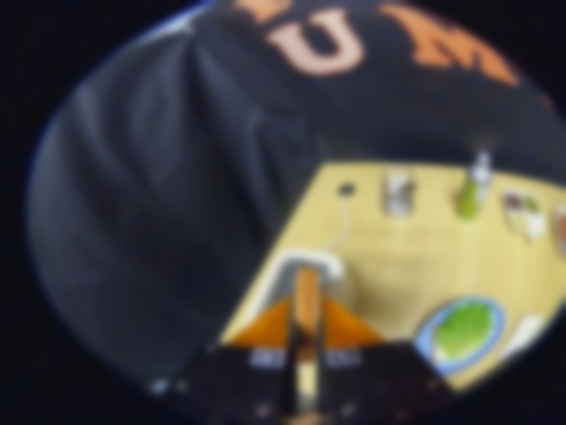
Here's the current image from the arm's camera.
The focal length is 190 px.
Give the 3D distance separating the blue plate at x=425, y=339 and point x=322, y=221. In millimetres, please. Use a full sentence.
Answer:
The real-world distance between the blue plate at x=425, y=339 and point x=322, y=221 is approximately 432 mm.
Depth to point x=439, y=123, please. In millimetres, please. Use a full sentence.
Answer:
The distance between the lens and point x=439, y=123 is 386 mm.
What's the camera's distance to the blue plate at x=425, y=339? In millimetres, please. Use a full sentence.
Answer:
Looking through the camera, the blue plate at x=425, y=339 is about 199 mm away.
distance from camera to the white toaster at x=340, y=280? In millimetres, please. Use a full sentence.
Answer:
The white toaster at x=340, y=280 appears at a camera distance of 232 mm.
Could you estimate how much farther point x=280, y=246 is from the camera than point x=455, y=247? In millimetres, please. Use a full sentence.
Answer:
The depth of point x=280, y=246 minus the depth of point x=455, y=247 comes out to 255 mm.
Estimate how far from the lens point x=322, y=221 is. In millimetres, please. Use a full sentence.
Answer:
Looking through the camera, point x=322, y=221 is about 533 mm away.
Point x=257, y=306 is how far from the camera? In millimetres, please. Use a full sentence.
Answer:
Relative to the camera, point x=257, y=306 sits at a depth of 264 mm.
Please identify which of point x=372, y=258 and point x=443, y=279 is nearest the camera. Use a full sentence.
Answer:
Of the two, point x=372, y=258 and point x=443, y=279, the one nearest the camera is point x=443, y=279.
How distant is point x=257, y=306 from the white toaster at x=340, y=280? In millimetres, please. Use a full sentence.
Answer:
A string stretched from the white toaster at x=340, y=280 to point x=257, y=306 would measure 135 mm.
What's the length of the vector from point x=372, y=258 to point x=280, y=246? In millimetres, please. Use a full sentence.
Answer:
The distance from point x=372, y=258 to point x=280, y=246 is 260 mm.
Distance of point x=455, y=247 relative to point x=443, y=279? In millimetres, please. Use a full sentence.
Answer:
Point x=443, y=279 and point x=455, y=247 sit about 90 mm from each other.
